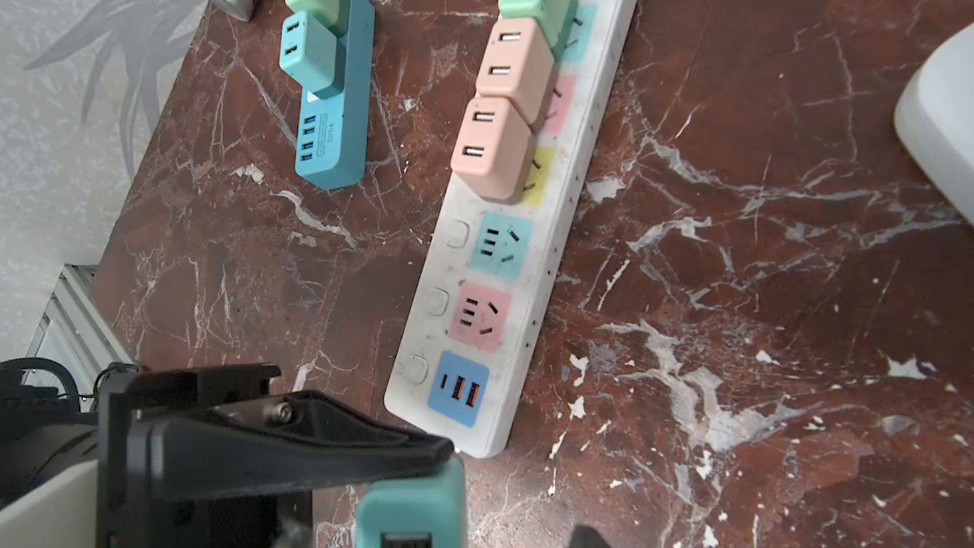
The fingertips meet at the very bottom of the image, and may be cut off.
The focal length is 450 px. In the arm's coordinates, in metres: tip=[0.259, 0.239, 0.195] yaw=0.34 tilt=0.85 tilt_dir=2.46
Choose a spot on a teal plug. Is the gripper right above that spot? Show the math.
Teal plug: pixel (412, 514)
Spot straight below the gripper: (457, 531)
Offset right in the picture ≈ -0.009 m
Offset up in the picture ≈ 0.003 m
Picture right, in the arm's axes = (cos(yaw), sin(yaw)) = (cos(0.34), sin(0.34)) = (0.943, 0.333)
Picture up, in the arm's axes = (-sin(yaw), cos(yaw)) = (-0.333, 0.943)
Move = offset right * picture right + offset up * picture up = -0.009 * (0.943, 0.333) + 0.003 * (-0.333, 0.943) = (-0.009, 0.000) m
New position = tip + move = (0.259, 0.239) + (-0.009, 0.000) = (0.250, 0.239) m
Distance to move = sqrt((-0.009)^2 + 0.000^2) = 0.009 m
Lined up (within 0.02 m)? 0.009 < 0.02, so yes
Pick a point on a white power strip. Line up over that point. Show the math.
White power strip: pixel (487, 278)
Spot straight below the gripper: (457, 531)
Offset right in the picture ≈ -0.051 m, after correcting for the viewing angle (in raw pixels, the point is right of the landing spot)
Offset up in the picture ≈ 0.096 m
Picture right, in the arm's axes = (cos(yaw), sin(yaw)) = (cos(0.34), sin(0.34)) = (0.943, 0.333)
Picture up, in the arm's axes = (-sin(yaw), cos(yaw)) = (-0.333, 0.943)
Move = offset right * picture right + offset up * picture up = -0.051 * (0.943, 0.333) + 0.096 * (-0.333, 0.943) = (-0.080, 0.074) m
New position = tip + move = (0.259, 0.239) + (-0.080, 0.074) = (0.179, 0.313) m
Distance to move = sqrt((-0.080)^2 + 0.074^2) = 0.109 m
Lined up before the move (within 0.02 m)? 0.109 >= 0.02, so no
